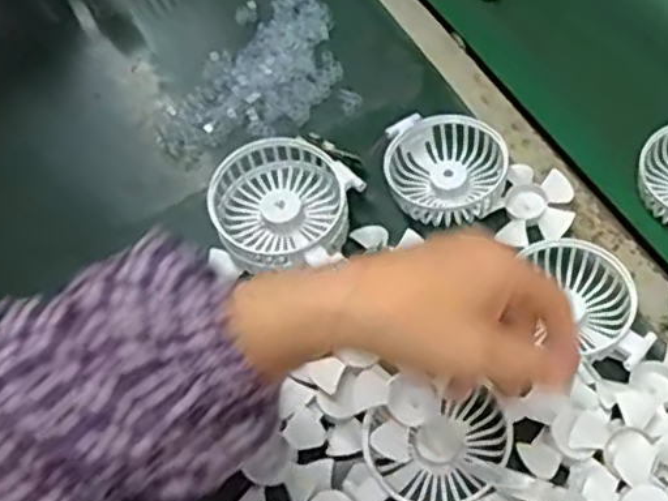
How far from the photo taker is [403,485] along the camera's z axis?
0.471m

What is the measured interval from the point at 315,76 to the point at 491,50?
0.154 meters

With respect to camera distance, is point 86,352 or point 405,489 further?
point 405,489

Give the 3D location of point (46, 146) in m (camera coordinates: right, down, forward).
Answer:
(-0.272, -0.102, 0.817)

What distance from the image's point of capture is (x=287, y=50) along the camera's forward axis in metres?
0.676

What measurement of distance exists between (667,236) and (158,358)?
386mm

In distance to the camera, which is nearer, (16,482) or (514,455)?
(16,482)

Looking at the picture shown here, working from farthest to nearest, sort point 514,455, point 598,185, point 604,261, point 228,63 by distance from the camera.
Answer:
1. point 228,63
2. point 598,185
3. point 604,261
4. point 514,455

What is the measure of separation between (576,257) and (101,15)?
51.4cm

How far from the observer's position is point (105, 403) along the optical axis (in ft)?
1.038

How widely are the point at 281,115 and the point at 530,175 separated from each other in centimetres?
21.1

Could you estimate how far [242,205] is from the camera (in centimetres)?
56.4

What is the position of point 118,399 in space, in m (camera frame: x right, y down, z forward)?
(-0.080, 0.058, 0.317)

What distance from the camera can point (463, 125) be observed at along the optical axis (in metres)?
0.583

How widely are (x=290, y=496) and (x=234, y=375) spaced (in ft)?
0.568

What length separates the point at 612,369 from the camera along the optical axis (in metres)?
0.476

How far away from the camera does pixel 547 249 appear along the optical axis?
0.516 metres

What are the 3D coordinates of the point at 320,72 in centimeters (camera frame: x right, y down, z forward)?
(-0.8, -15.1, 66.3)

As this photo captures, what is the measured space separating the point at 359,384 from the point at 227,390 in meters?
0.164

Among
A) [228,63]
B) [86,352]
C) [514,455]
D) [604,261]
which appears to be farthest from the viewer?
[228,63]

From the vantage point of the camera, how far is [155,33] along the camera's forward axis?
2.408 ft

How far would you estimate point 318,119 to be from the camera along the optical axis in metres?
0.640

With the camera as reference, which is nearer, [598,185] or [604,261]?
[604,261]
